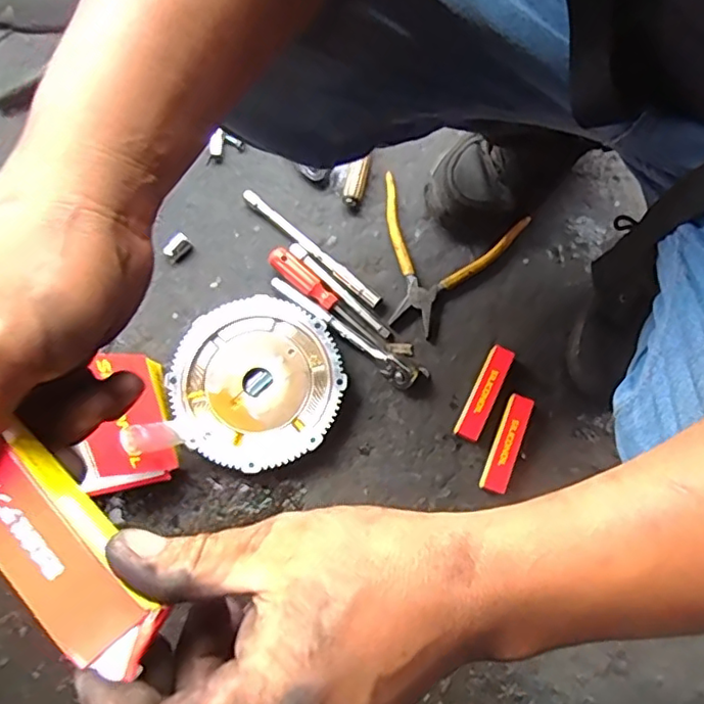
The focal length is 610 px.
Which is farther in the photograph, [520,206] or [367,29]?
[520,206]

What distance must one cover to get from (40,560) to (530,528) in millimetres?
165

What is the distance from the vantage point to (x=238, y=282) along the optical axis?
2.387ft

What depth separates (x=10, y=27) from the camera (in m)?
0.83

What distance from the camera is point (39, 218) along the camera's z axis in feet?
0.71

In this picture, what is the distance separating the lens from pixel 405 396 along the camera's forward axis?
685mm

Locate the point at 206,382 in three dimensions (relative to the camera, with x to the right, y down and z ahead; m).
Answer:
(-0.154, 0.034, 0.677)

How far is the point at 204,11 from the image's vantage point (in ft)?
0.83

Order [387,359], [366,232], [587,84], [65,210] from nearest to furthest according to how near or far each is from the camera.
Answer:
[65,210]
[587,84]
[387,359]
[366,232]

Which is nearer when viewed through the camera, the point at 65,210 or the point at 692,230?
the point at 65,210

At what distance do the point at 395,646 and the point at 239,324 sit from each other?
538 mm

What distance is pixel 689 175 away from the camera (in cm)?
33.7

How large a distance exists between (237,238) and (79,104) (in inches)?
19.82

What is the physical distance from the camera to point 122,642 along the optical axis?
0.663 ft

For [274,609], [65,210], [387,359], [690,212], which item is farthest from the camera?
[387,359]

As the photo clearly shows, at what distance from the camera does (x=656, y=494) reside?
0.21 m

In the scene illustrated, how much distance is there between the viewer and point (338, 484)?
0.67 metres

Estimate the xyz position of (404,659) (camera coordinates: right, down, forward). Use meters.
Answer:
(0.017, 0.098, 0.192)

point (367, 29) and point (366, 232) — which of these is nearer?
point (367, 29)

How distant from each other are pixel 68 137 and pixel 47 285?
58 mm

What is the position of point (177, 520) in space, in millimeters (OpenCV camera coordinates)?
(-183, 180, 665)

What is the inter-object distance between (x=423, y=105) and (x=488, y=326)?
1.134ft

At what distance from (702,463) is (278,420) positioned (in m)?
0.50
